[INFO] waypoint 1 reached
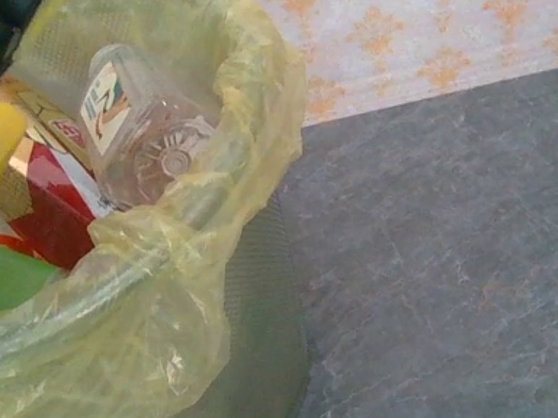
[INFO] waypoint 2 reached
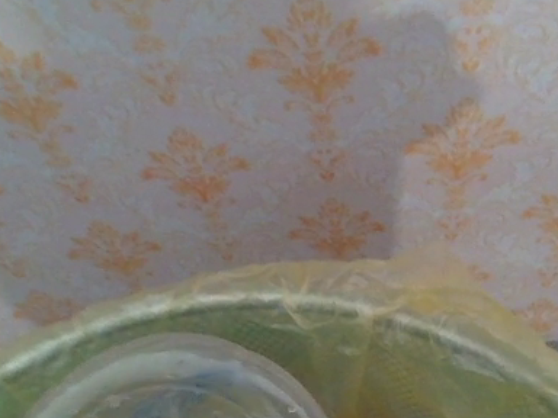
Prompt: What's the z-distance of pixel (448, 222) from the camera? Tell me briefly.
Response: Roughly 34.2 centimetres.

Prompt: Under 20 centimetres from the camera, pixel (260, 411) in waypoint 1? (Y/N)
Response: N

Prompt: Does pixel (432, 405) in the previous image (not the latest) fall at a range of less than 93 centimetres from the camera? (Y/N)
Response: Y

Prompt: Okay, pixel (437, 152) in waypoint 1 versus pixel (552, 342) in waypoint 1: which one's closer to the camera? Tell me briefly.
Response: pixel (552, 342) in waypoint 1

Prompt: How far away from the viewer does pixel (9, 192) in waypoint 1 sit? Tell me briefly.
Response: Roughly 30.8 centimetres from the viewpoint.

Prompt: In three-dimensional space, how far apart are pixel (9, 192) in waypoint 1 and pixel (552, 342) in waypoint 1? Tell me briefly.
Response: Somewhere around 39.9 centimetres.

